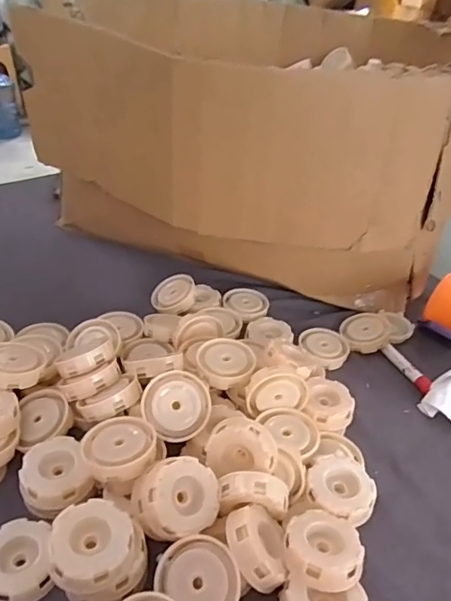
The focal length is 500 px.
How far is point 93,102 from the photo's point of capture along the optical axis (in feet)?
2.164

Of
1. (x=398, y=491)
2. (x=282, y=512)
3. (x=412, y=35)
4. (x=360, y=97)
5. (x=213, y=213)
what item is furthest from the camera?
(x=412, y=35)

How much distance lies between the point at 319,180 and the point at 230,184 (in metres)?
0.112

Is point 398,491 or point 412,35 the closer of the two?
point 398,491

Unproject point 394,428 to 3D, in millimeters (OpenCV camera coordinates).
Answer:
(195, 148, 572)

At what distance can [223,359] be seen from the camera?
56.7 centimetres

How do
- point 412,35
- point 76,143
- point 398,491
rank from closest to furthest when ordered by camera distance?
point 398,491
point 76,143
point 412,35

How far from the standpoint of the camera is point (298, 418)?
52.4 cm

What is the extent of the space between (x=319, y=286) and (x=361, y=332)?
10.7 cm

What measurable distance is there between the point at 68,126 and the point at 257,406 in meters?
0.482

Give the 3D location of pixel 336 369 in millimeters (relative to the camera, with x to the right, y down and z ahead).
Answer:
(145, 91, 650)

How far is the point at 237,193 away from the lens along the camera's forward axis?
635 mm

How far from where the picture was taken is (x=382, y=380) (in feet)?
2.110

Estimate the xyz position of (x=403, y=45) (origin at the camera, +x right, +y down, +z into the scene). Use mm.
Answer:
(334, -479, 938)

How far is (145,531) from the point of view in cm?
41.5

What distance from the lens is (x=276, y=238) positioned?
664mm

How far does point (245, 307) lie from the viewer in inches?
27.97

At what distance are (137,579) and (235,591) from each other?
7.9cm

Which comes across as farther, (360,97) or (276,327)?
(276,327)

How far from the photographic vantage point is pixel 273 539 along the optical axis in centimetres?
42.7

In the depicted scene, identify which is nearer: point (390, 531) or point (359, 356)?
point (390, 531)

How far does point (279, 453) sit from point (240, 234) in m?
0.308

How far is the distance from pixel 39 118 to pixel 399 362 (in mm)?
623
